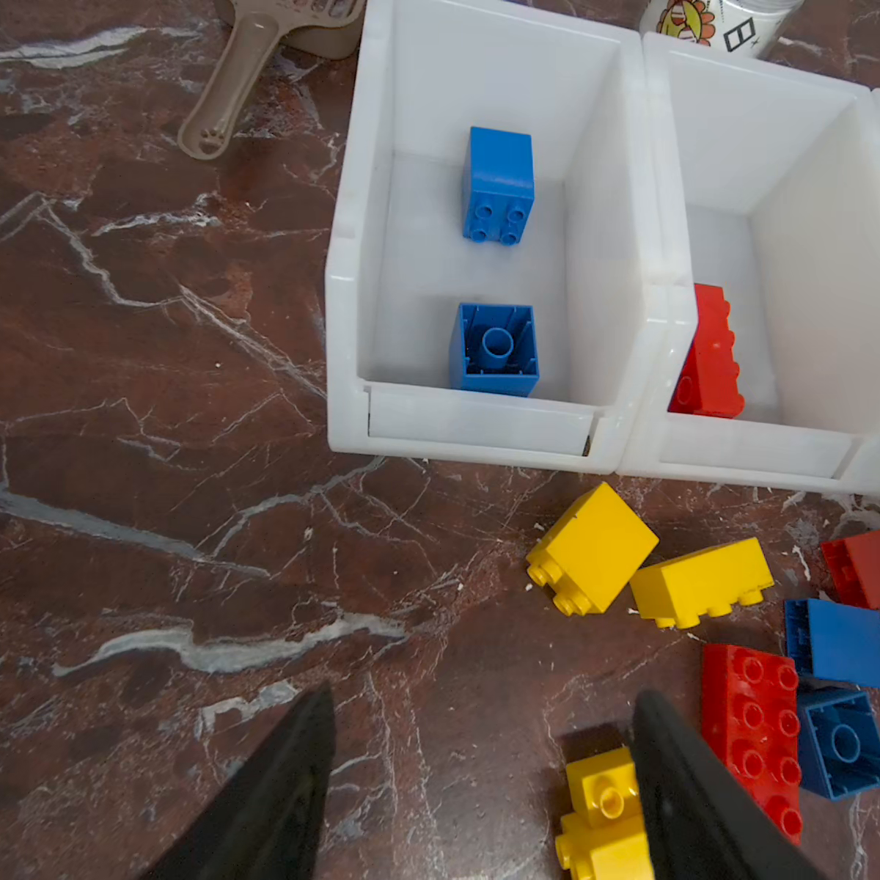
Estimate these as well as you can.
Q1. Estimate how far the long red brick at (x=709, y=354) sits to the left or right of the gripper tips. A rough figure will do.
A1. right 110 millimetres

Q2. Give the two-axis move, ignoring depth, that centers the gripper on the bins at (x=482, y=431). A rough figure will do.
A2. right 2 millimetres, then up 0 millimetres

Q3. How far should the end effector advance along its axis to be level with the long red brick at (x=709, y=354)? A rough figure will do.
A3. 162 millimetres

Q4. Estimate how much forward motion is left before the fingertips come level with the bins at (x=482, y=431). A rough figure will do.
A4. 117 millimetres

